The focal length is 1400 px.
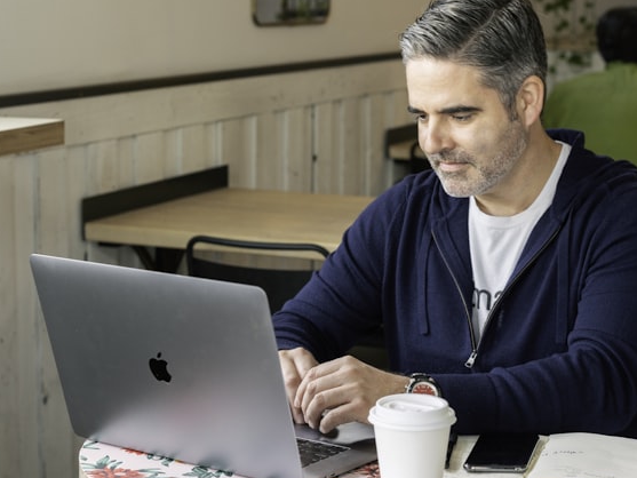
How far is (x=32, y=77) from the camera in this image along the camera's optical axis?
3541mm

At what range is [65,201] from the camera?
3.61m

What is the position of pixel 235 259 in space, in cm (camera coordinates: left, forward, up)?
(26, 436, -6)

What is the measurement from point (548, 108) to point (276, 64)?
1.06 meters

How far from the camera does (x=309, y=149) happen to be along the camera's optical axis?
4.90 metres

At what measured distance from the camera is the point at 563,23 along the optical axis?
6572mm

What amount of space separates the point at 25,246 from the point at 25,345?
0.84 feet

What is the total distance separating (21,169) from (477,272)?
1638 mm

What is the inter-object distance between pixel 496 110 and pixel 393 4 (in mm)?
3579

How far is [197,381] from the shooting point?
169 centimetres

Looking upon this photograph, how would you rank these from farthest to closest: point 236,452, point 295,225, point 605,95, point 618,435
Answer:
point 605,95 → point 295,225 → point 618,435 → point 236,452

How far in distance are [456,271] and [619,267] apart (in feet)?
0.84

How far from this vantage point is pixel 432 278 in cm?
215

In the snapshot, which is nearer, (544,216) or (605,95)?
(544,216)

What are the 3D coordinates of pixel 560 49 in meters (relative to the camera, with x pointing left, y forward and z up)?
(-1.12, 6.48, 0.88)

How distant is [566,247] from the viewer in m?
2.04

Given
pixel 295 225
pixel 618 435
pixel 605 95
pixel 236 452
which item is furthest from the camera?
pixel 605 95

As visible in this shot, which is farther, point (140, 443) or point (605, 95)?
point (605, 95)

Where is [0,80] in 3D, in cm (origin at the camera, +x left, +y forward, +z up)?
(78, 343, 39)

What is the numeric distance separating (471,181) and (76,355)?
24.8 inches

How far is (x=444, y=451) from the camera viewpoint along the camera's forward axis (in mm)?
1616

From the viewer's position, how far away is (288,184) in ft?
15.7

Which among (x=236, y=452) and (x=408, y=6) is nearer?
(x=236, y=452)
